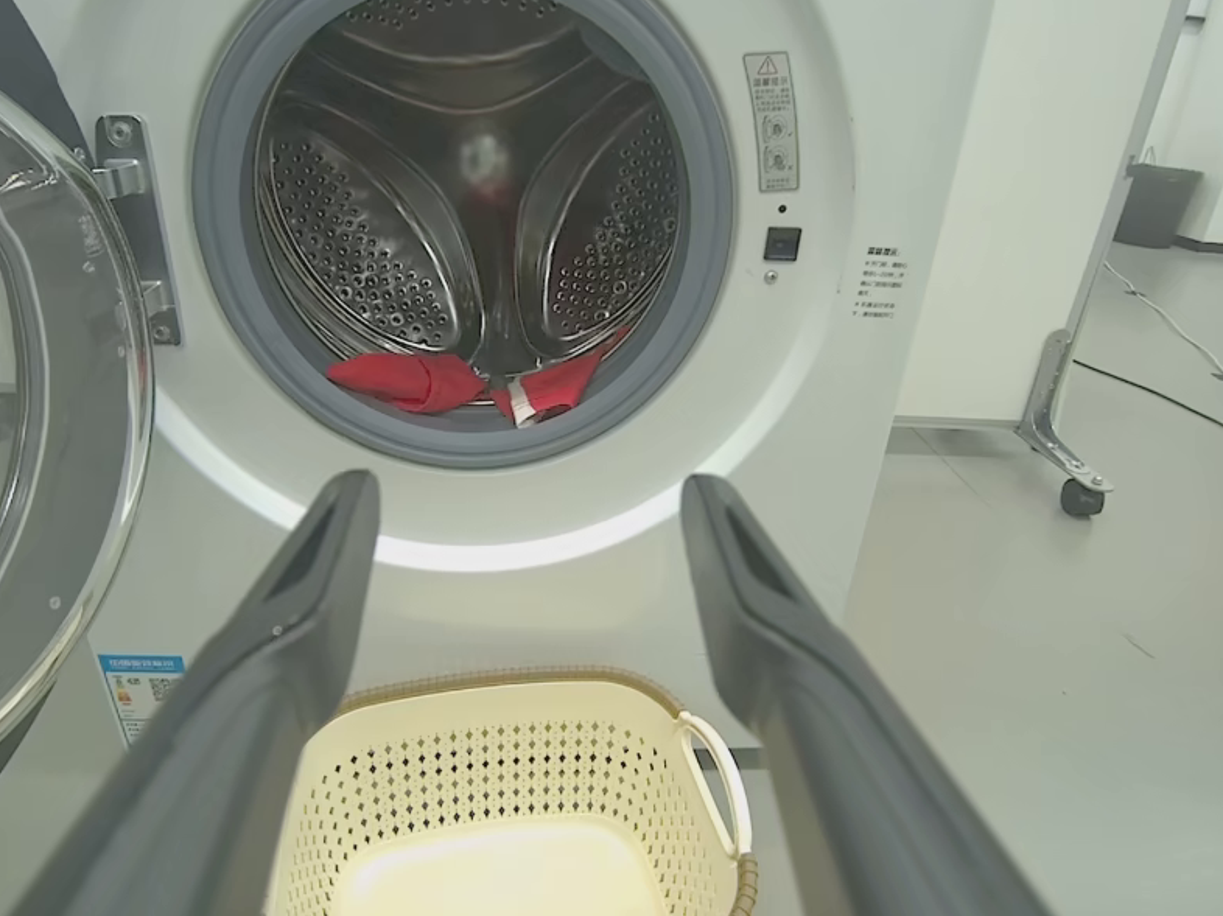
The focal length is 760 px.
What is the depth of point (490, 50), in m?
0.725
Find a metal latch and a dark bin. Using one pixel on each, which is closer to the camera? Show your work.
Metal latch: at (125, 176), depth ≈ 43.5 cm
Dark bin: at (1161, 187), depth ≈ 285.1 cm
Comparison: 43.5 < 285.1
Closer to the camera: metal latch
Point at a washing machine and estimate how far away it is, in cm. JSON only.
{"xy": [269, 67], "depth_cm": 43.2}
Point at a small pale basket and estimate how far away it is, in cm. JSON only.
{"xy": [504, 817], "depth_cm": 62.1}
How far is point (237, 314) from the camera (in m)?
0.492
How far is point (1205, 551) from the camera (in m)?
1.065
